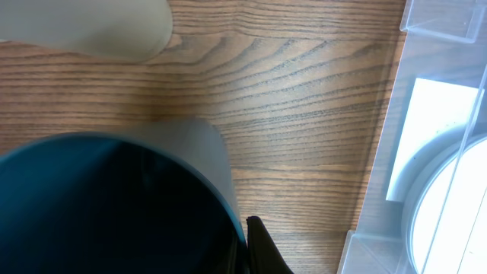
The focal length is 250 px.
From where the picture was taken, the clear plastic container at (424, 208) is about 24 centimeters away.
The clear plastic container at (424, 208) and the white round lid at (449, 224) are 3 centimeters apart.
